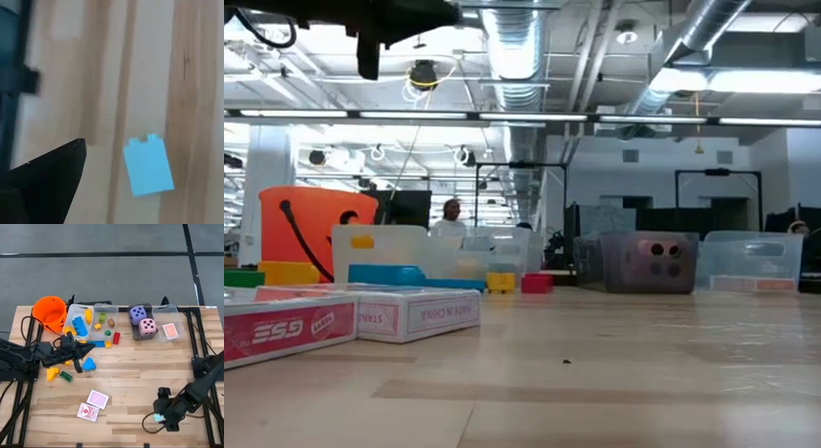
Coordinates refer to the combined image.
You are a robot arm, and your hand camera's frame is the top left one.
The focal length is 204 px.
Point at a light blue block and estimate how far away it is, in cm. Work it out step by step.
Location: (149, 165)
Edges: (126, 169), (167, 160)
Apparent size = √((167 - 126)² + (169 - 160)²) = 42 px
Actual size ≈ 3.2 cm
Distance = focal length × actual size / apparent size = 204 × 3.2 / 42 = 15.5 cm
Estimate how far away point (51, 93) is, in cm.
19.7
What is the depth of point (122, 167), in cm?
17.6
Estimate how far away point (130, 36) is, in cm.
18.9
